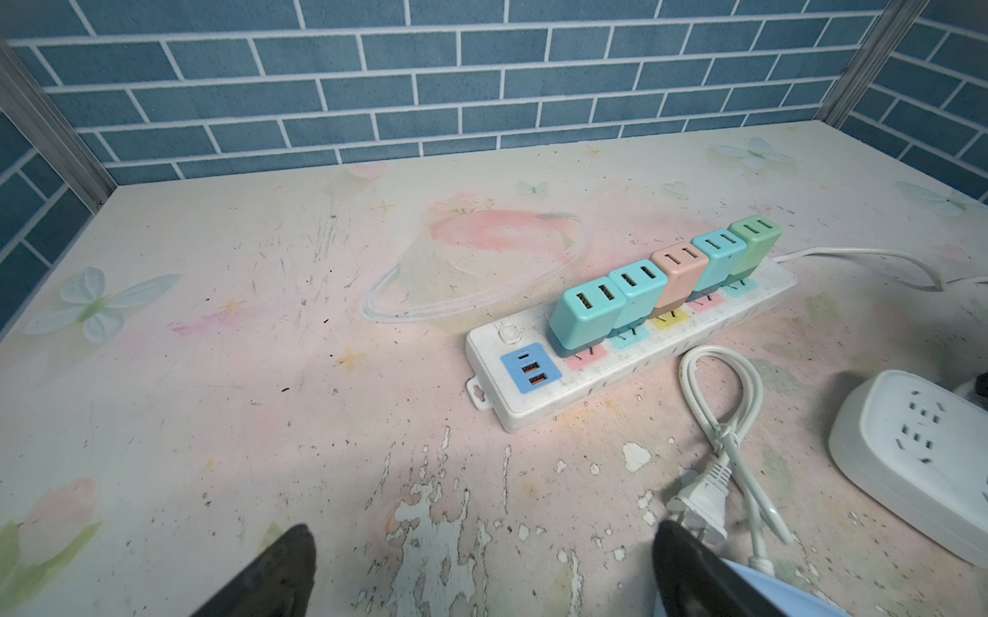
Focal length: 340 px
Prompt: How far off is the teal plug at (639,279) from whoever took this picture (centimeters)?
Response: 24.6 centimeters

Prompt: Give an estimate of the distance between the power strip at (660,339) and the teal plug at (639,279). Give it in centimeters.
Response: 5.6 centimeters

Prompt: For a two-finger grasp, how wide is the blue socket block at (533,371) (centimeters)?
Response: 3.2 centimeters

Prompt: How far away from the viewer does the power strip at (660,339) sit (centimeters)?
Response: 27.2 centimeters

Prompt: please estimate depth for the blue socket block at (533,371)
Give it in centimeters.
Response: 25.3 centimeters

